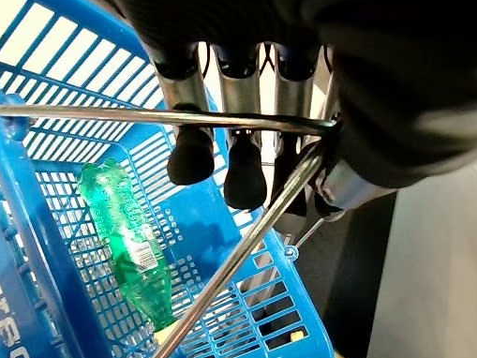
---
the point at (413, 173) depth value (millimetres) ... 70
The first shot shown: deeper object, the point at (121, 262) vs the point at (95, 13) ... point at (121, 262)
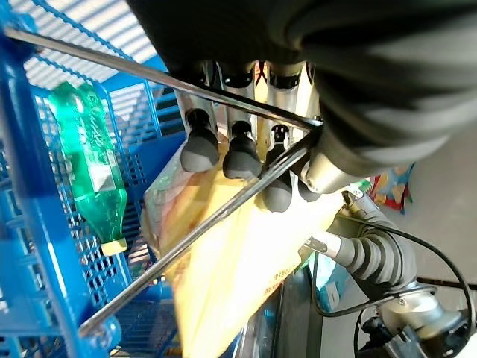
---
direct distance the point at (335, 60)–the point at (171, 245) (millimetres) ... 121
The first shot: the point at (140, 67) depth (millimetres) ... 317
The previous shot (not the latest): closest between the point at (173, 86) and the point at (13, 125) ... point at (173, 86)
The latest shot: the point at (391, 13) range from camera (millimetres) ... 39
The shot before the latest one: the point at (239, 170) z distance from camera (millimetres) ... 121
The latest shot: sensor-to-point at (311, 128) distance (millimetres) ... 94
